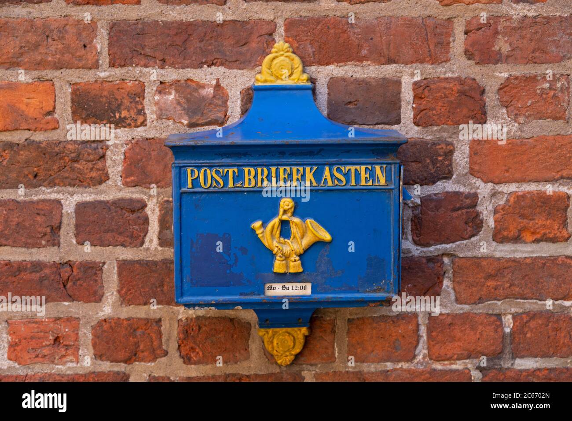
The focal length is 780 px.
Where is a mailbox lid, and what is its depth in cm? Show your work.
Position in the image: (285, 123)
Endpoints: (167, 138), (402, 135)
Apparent size = sqrt((402 - 167)^2 + (138 - 135)^2) = 235 px
Physical size ≈ 34.1 cm
Distance from the camera = focal length * physical size / apparent size = 780 * 34.1 / 235 = 113.2 cm
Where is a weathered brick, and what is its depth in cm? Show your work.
Position in the image: (369, 40)
Endpoints: (284, 38), (450, 41)
Apparent size = sqrt((450 - 284)^2 + (41 - 38)^2) = 166 px
Physical size ≈ 25.7 cm
Distance from the camera = focal length * physical size / apparent size = 780 * 25.7 / 166 = 120.8 cm
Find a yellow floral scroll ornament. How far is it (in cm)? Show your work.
Position in the image: (281, 67)
Endpoints: (256, 75), (301, 64)
Apparent size = sqrt((301 - 256)^2 + (75 - 64)^2) = 46 px
Physical size ≈ 7.1 cm
Distance from the camera = focal length * physical size / apparent size = 780 * 7.1 / 46 = 120.4 cm
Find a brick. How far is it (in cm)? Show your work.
Position in the image: (190, 43)
Endpoints: (108, 45), (273, 42)
Apparent size = sqrt((273 - 108)^2 + (45 - 42)^2) = 165 px
Physical size ≈ 25.5 cm
Distance from the camera = focal length * physical size / apparent size = 780 * 25.5 / 165 = 120.5 cm
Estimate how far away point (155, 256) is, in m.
1.233
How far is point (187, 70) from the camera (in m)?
1.214
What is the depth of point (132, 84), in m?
1.214
